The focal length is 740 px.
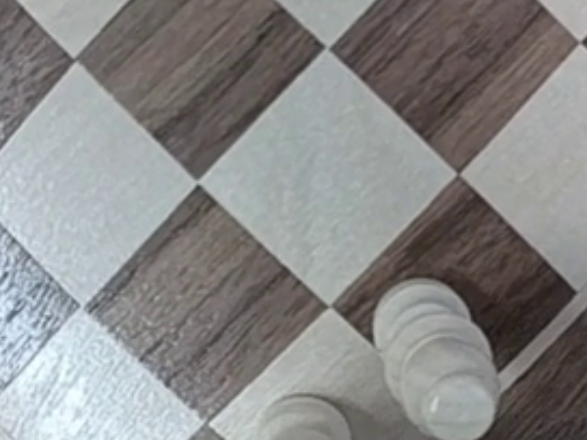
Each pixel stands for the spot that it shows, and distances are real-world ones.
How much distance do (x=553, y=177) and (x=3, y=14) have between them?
9.9 cm

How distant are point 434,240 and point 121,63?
0.06 meters

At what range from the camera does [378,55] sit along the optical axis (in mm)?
118

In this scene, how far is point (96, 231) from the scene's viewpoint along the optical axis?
0.12m

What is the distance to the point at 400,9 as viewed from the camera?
0.383 ft

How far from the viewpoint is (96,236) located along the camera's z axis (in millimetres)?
124

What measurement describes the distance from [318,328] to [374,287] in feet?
0.04

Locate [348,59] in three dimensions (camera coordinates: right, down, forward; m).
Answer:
(0.009, -0.026, 0.118)

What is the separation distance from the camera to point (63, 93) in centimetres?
12.1

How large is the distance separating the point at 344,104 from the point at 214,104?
21 mm

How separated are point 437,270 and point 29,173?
0.07m

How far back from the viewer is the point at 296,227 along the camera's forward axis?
0.12 meters

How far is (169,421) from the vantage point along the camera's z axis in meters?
0.13

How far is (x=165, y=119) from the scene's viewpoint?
12.1cm

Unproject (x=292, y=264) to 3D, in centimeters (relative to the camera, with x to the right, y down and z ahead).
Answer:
(0.0, 0.7, 12.3)

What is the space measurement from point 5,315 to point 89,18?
55 mm

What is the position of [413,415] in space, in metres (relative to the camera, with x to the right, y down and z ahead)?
(0.014, 0.024, 0.087)

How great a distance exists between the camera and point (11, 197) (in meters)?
0.12
